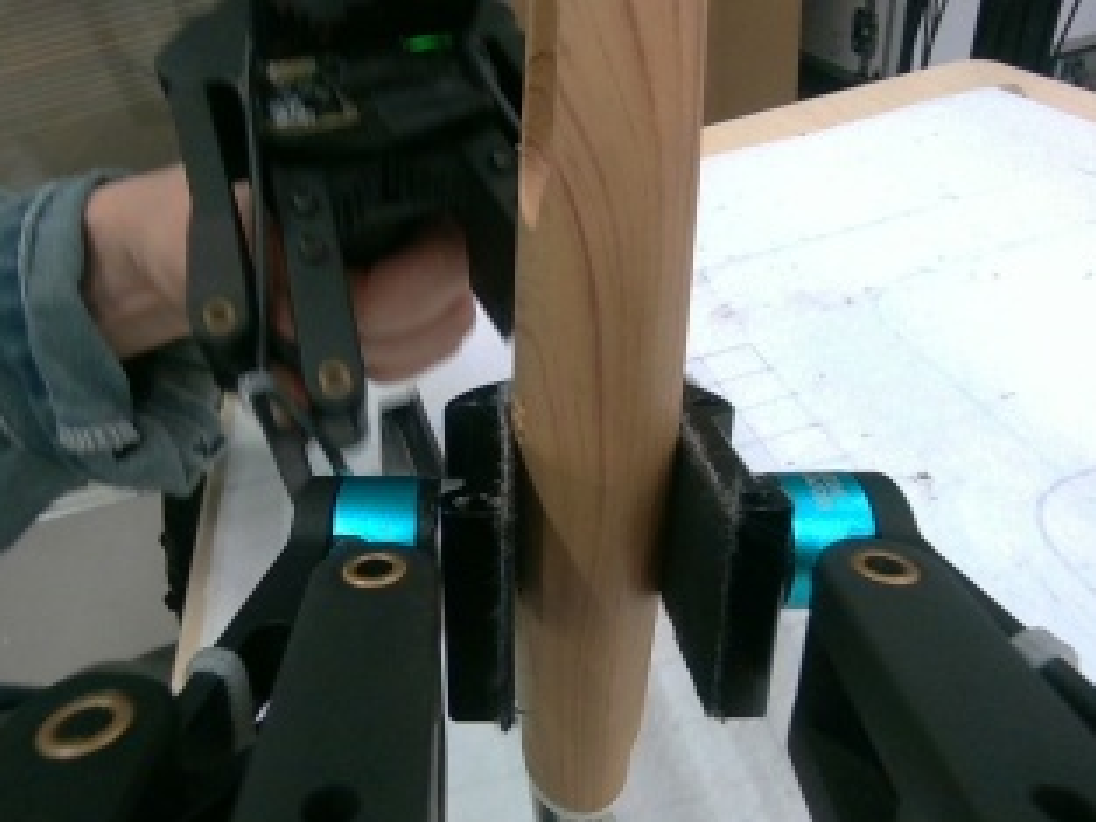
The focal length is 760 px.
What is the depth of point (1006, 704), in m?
0.05
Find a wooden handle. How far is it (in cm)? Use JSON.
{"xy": [611, 166], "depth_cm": 7.4}
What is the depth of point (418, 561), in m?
0.07
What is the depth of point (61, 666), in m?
1.13
